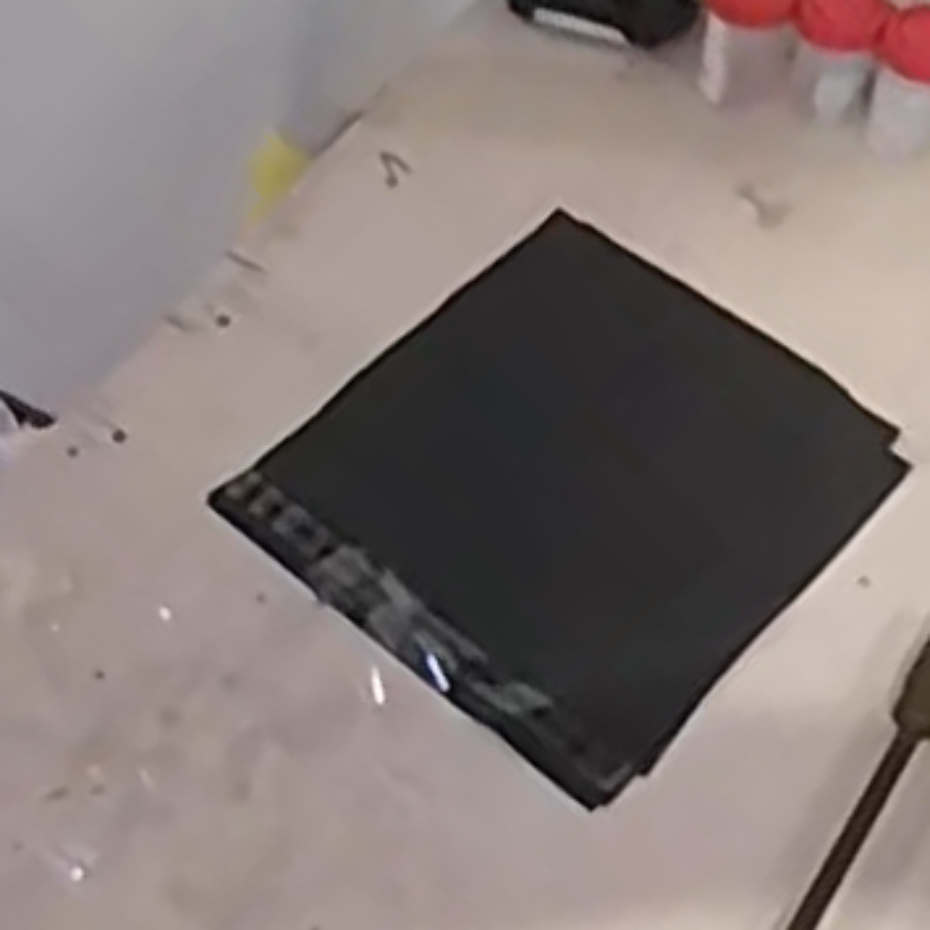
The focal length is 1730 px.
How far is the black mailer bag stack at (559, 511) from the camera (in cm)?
75.0
